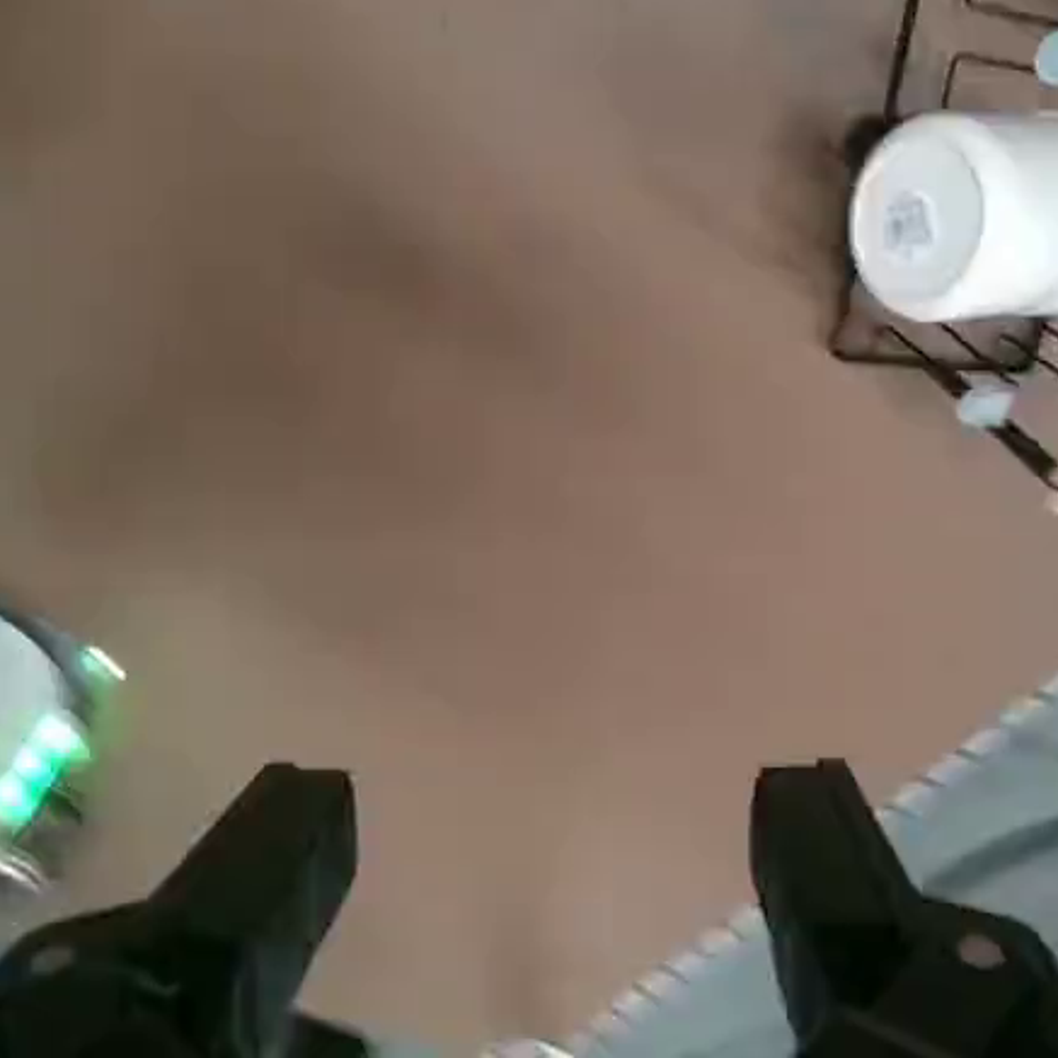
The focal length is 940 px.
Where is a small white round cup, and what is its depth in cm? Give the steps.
Location: (991, 216)
Opposite edges: (990, 112), (990, 318)
Apparent size = 318 - 112 = 206 px
Real size ~ 8.6 cm
Depth = focal length * real size / apparent size = 940 * 8.6 / 206 = 39.2 cm
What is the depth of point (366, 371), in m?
0.558
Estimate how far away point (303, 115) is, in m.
0.485
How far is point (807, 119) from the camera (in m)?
0.510
